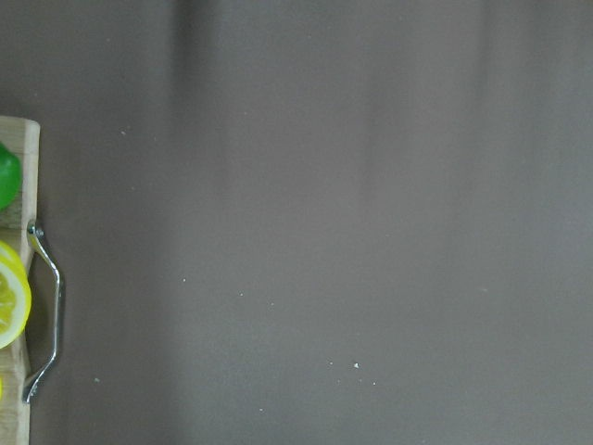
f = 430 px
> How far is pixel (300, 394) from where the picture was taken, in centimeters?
30.5
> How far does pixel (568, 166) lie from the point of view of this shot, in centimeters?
30.9
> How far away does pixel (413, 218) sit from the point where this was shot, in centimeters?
29.9
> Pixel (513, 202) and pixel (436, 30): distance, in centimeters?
13.2
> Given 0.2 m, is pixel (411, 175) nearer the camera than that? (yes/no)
No.
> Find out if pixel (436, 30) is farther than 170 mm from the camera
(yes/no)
Yes.
